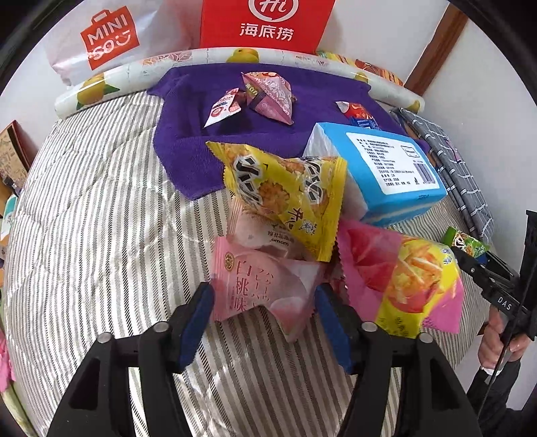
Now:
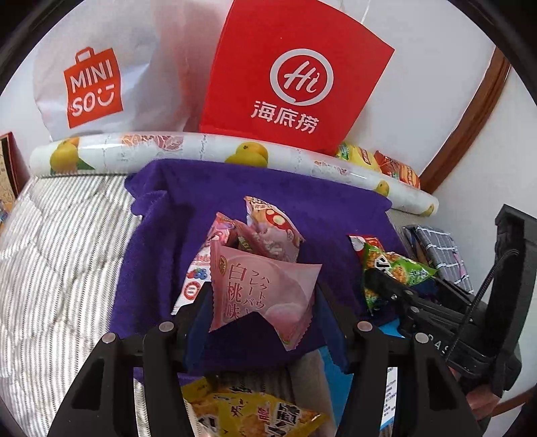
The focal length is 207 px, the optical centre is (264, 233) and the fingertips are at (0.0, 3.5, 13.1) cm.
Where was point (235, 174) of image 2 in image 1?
[234, 69]
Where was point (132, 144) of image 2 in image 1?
[152, 63]
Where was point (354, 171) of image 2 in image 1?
[331, 64]
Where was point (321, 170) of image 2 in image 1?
[303, 62]
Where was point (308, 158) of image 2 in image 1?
[290, 54]
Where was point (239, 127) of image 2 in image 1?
[232, 44]
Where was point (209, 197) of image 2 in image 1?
[218, 85]
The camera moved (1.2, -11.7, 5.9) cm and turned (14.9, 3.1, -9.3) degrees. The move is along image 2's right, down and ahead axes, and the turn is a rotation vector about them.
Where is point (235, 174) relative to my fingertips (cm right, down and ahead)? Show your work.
Match in image 1: (234, 69)
Lens distortion: too large to triangulate
Estimated depth ≈ 23.8 cm
Right of the camera ≈ -3.5 cm
Down from the camera ≈ -7.1 cm
From the fingertips = (right, down, depth) - fingertips = (-3.5, -7.1, 23.8) - (0.0, 3.5, 13.1) = (-3.5, -10.6, 10.7) cm
Would closing now pinch that exact spot? no
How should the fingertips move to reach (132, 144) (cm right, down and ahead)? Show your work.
Match in image 1: (152, 63)
Lens distortion: too large to triangulate
Estimated depth ≈ 18.4 cm
Right of the camera ≈ -15.1 cm
Down from the camera ≈ -10.1 cm
From the fingertips = (right, down, depth) - fingertips = (-15.1, -10.1, 18.4) - (0.0, 3.5, 13.1) = (-15.1, -13.6, 5.3) cm
Would closing now pinch that exact spot? no
